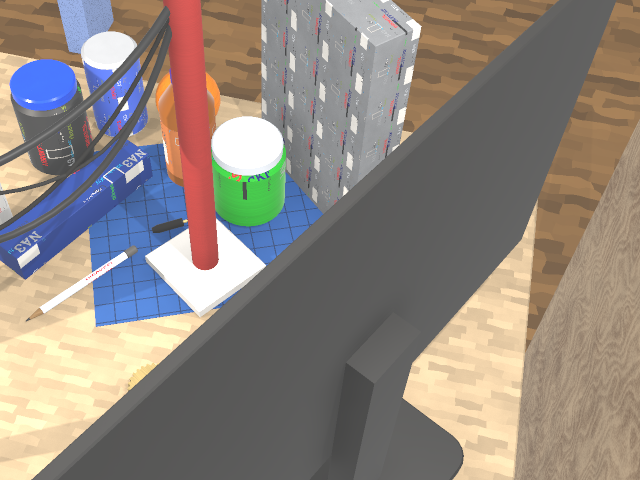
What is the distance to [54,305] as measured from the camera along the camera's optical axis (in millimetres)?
930

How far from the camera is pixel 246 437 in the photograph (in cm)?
51.6

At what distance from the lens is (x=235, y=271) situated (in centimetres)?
95.8

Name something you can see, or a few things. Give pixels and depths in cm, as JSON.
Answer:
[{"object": "box", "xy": [336, 87], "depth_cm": 86.6}, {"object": "plug", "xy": [169, 225], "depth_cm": 99.9}]

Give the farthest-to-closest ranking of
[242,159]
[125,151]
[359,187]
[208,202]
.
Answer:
[125,151] > [242,159] > [208,202] > [359,187]

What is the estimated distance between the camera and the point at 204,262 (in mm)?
945

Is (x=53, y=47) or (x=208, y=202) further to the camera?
(x=53, y=47)

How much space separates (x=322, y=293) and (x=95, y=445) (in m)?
0.17

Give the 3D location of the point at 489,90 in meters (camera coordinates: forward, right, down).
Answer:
(0.518, 0.102, -0.090)

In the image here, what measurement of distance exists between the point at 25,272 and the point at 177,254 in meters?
0.17

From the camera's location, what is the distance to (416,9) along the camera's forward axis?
8.482ft

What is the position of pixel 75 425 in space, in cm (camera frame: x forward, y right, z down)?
(85.5, -24.3, 18.4)

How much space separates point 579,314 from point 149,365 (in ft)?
1.92

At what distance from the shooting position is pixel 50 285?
952mm

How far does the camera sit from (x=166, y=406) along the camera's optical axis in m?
0.40

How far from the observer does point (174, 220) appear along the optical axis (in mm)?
1003

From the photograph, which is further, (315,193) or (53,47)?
(53,47)

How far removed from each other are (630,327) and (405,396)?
24.6cm
